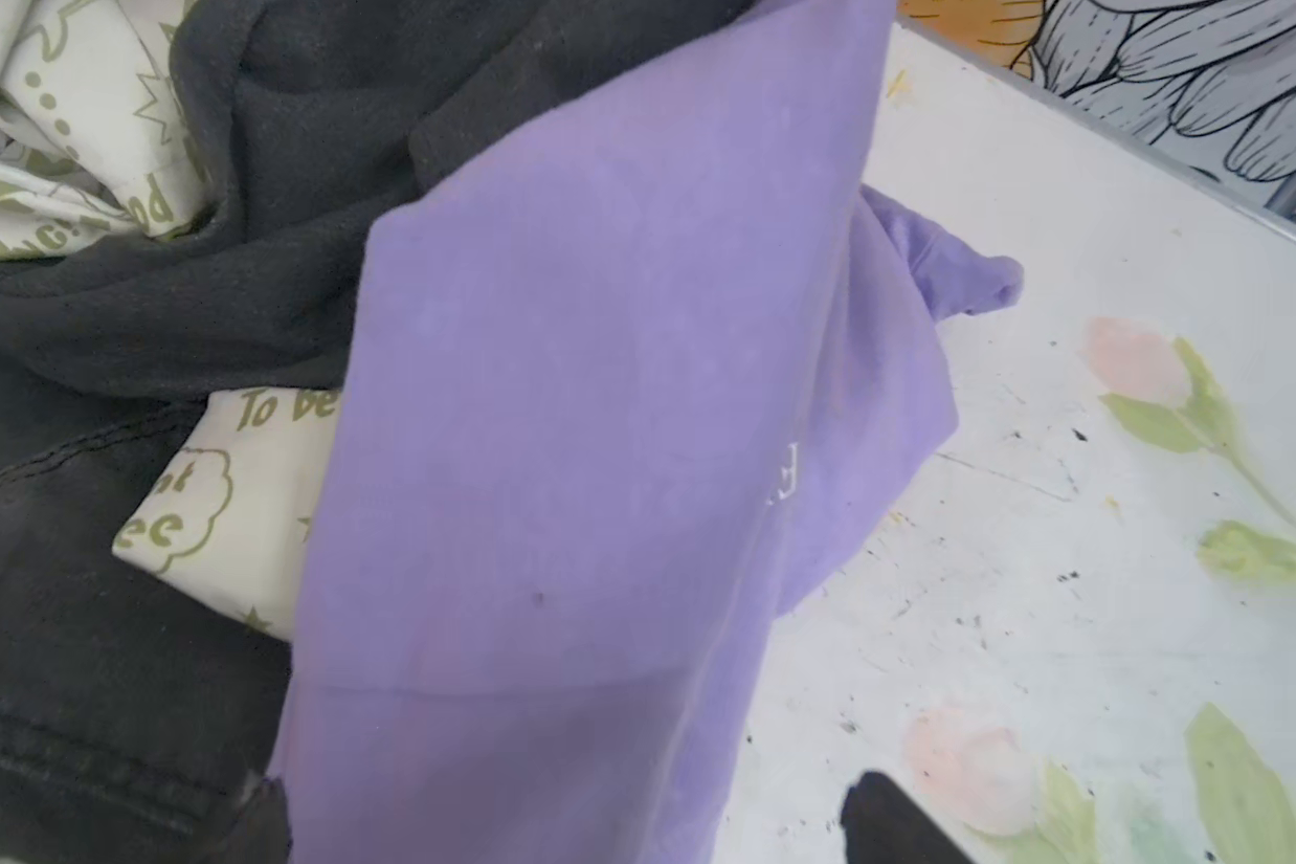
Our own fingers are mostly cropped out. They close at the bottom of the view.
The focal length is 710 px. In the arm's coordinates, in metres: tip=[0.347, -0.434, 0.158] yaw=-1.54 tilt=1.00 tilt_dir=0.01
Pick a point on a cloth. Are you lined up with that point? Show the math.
Cloth: at (570, 466)
Going straight down, the gripper lands at: (557, 838)
Offset right in the image: about 0.002 m
Offset up in the image: about 0.056 m
Image right, in the arm's axes = (cos(yaw), sin(yaw)) = (cos(-1.54), sin(-1.54)) = (0.031, -1.000)
Image up, in the arm's axes = (-sin(yaw), cos(yaw)) = (1.000, 0.031)
Move = offset right * image right + offset up * image up = 0.002 * (0.031, -1.000) + 0.056 * (1.000, 0.031) = (0.056, 0.000) m
Target = tip + move = (0.347, -0.434) + (0.056, 0.000) = (0.403, -0.434) m
Distance to move = sqrt(0.056^2 + 0.000^2) = 0.056 m
Lined up (within 0.02 m)? 0.056 >= 0.02, so no
